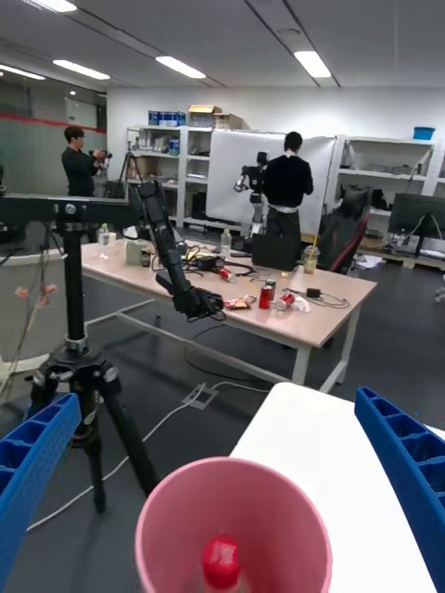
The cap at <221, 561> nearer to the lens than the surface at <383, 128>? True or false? True.
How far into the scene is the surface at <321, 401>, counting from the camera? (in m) 0.87 m.
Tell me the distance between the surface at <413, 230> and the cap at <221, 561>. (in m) 3.95 m.
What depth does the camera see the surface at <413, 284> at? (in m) 4.84 m.
